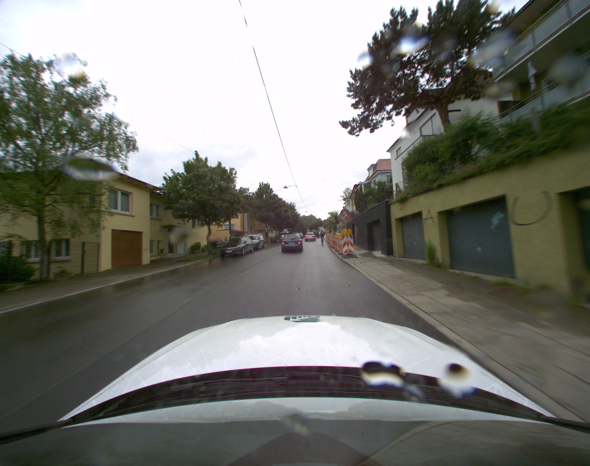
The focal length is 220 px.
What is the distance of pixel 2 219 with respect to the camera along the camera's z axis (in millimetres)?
12956

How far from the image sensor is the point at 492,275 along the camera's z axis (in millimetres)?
6135

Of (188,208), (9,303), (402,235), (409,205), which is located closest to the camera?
(9,303)

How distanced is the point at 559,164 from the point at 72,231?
17981mm

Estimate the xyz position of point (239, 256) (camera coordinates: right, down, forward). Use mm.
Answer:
(-4383, 1824, 16246)

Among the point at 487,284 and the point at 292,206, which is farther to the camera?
the point at 292,206

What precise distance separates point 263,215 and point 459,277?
32.6m

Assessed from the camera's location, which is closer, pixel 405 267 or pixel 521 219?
pixel 521 219

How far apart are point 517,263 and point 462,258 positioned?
7.71 ft

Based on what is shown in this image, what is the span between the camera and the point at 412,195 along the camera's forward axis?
986 cm

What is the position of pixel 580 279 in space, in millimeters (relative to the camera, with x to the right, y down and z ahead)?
(5447, 921, 4276)

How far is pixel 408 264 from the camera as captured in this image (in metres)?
8.95

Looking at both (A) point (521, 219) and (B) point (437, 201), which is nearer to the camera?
(A) point (521, 219)

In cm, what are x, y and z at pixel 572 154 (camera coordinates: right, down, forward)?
(500, -140, 404)

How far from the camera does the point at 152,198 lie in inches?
709

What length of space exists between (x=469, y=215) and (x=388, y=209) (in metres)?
5.67

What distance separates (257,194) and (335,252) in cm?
2600

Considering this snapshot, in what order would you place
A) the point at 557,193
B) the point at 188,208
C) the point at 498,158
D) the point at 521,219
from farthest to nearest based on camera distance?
the point at 188,208
the point at 498,158
the point at 521,219
the point at 557,193

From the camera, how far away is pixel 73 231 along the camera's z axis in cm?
1264

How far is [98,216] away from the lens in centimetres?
1049

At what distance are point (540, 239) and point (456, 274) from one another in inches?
90.5

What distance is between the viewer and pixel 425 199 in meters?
8.98

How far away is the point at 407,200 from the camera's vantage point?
10.5 meters
